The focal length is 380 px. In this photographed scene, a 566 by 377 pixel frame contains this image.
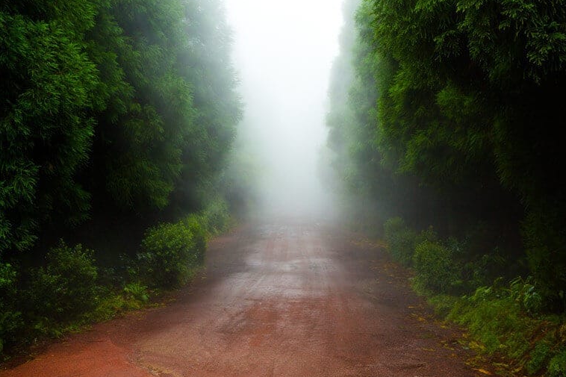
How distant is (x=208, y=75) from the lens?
42.7 ft

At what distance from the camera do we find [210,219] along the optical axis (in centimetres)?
2080

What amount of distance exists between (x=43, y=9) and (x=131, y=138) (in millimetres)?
3543

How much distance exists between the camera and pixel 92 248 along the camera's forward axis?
8.54m

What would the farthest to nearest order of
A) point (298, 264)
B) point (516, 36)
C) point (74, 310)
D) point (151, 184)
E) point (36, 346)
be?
point (298, 264) > point (151, 184) > point (74, 310) > point (36, 346) > point (516, 36)

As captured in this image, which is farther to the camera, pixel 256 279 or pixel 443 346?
pixel 256 279

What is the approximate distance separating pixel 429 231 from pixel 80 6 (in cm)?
1079

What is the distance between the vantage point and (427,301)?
868cm

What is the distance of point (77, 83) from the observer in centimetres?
519

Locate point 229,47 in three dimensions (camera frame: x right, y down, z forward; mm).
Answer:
(-2101, -5560, 14839)

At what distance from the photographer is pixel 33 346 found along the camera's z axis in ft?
18.3

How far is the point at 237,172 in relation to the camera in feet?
92.9

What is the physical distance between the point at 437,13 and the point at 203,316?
6.51m

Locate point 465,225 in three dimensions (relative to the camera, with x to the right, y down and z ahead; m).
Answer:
(4.95, 0.99, 10.18)

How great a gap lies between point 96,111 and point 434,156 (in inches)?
272

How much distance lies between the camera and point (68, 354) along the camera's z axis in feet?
17.9

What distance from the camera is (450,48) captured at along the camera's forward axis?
4237mm

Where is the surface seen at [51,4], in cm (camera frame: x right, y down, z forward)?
(-315, -250, 514)

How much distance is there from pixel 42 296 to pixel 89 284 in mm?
909

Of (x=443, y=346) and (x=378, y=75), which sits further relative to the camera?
(x=378, y=75)

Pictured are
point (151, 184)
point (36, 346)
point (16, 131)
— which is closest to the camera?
point (16, 131)

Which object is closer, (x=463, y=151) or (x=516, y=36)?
(x=516, y=36)

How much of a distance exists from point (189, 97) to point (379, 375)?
26.0ft
